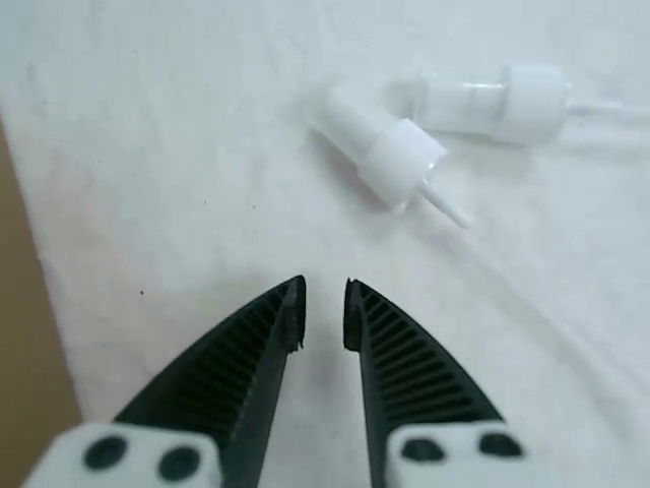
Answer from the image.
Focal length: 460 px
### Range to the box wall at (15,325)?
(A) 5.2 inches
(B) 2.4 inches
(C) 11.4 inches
A

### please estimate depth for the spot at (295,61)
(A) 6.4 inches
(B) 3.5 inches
A

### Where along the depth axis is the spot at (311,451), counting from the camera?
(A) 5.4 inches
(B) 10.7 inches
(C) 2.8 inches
A

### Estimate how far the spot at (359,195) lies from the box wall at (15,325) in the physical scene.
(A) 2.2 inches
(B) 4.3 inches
B

